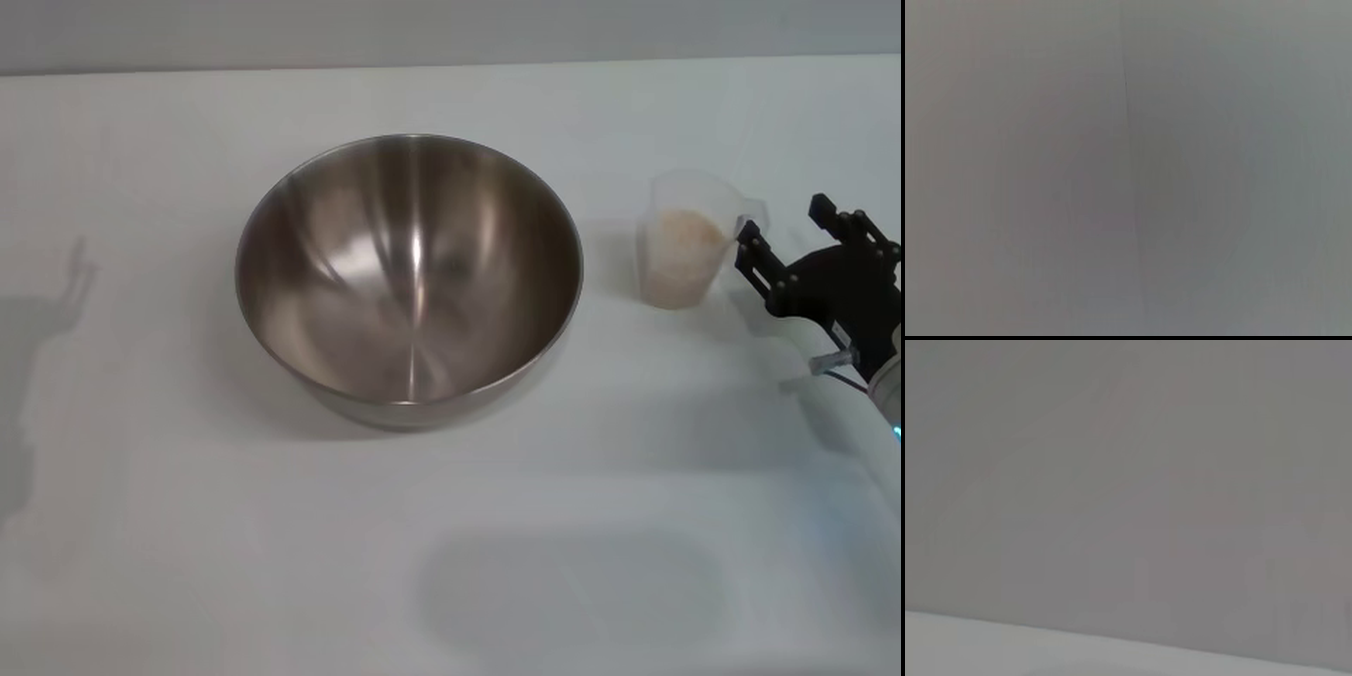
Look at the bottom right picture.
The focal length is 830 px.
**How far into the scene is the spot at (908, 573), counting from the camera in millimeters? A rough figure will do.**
489 millimeters

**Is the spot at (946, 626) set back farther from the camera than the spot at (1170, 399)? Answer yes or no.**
yes

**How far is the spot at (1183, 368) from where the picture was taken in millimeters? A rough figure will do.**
407 millimeters

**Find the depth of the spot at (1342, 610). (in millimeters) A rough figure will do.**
420 millimeters

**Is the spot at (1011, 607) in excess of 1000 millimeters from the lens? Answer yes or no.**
no

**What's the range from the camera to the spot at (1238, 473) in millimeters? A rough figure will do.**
415 millimeters

